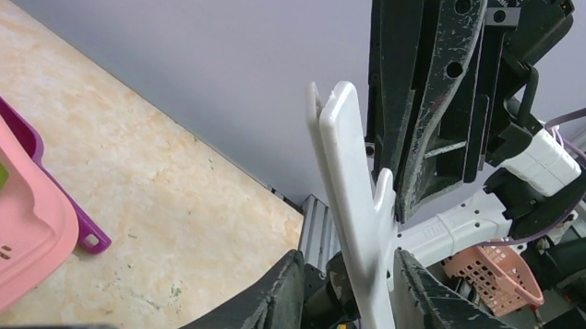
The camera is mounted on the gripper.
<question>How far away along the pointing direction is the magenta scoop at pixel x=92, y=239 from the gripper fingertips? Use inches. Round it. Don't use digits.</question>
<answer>seven inches</answer>
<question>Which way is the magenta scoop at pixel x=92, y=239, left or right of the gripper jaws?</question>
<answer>left</answer>
